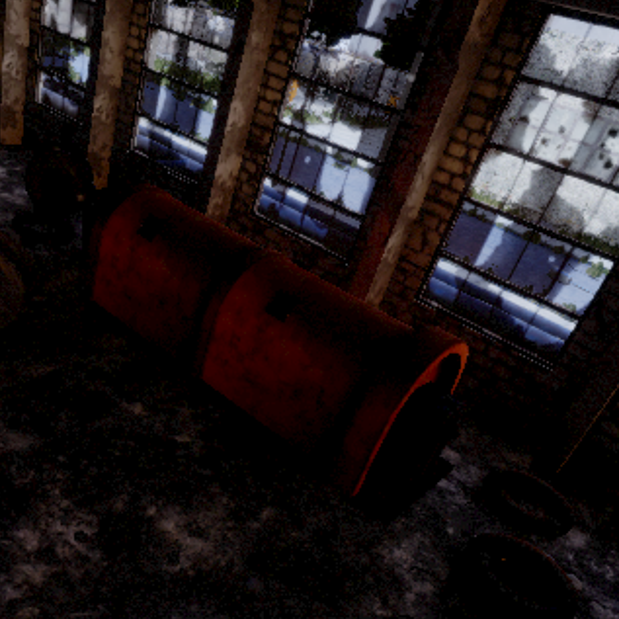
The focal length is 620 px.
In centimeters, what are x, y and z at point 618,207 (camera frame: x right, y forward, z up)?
(1415, 3307, 444)

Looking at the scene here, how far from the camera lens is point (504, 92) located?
11737 millimetres

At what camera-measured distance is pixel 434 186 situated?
41.3ft

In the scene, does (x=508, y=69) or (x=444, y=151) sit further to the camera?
(x=444, y=151)

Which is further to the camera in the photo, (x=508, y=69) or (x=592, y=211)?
(x=592, y=211)

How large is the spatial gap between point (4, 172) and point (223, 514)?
13.4 m

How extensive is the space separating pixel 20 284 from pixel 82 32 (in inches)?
1870

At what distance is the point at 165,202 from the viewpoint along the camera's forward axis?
1138 cm

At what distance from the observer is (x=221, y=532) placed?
7.50 metres

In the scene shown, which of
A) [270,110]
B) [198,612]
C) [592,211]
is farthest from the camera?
[592,211]

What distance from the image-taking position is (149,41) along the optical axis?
52.9ft

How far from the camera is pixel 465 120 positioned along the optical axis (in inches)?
478

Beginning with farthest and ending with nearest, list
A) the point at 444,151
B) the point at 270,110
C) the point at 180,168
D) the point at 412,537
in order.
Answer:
the point at 180,168 > the point at 270,110 > the point at 444,151 > the point at 412,537

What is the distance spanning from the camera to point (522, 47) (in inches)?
453

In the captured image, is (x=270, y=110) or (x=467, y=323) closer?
(x=467, y=323)

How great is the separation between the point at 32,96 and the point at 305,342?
14.7 m

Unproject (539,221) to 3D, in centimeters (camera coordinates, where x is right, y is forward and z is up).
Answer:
(1105, 3405, 404)

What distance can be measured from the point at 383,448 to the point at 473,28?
675 cm

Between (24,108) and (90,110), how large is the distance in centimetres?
441

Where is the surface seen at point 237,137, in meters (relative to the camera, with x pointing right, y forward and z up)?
(-1.72, 14.53, 3.74)

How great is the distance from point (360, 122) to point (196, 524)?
45.8m

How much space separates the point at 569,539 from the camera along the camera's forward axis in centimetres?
994

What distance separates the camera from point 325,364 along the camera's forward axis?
29.5ft
